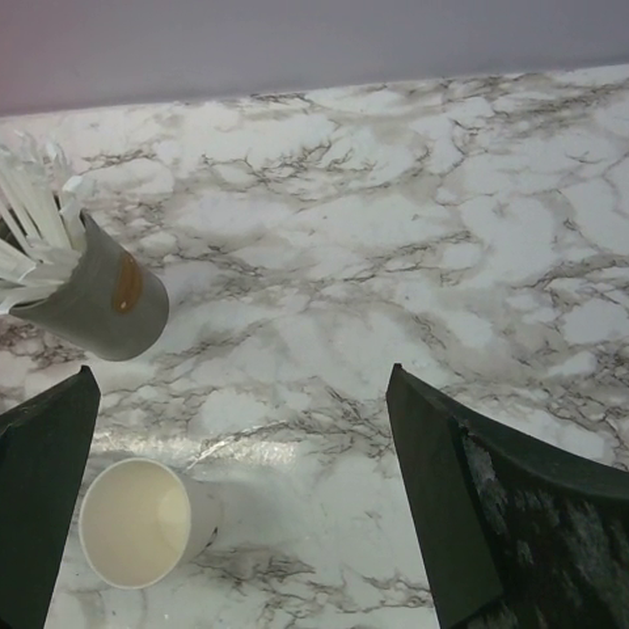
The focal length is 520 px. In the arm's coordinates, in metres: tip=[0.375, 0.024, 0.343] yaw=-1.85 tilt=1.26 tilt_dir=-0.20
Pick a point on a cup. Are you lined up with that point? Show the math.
Cup: at (148, 518)
Going straight down, the gripper lands at: (348, 476)
Gap right in the image ≈ -0.186 m
Gap up in the image ≈ -0.033 m
Image right, in the arm's axes = (cos(yaw), sin(yaw)) = (cos(-1.85), sin(-1.85)) = (-0.276, -0.961)
Image up, in the arm's axes = (-sin(yaw), cos(yaw)) = (0.961, -0.276)
Move = gap right × image right + gap up × image up = -0.186 × (-0.276, -0.961) + (-0.033) × (0.961, -0.276) = (0.020, 0.188) m
Goal = tip + move = (0.375, 0.024) + (0.020, 0.188) = (0.395, 0.212) m
Distance to move = √(0.020² + 0.188²) = 0.189 m
Lined up (within 0.02 m)? 0.189 ≥ 0.02, so no
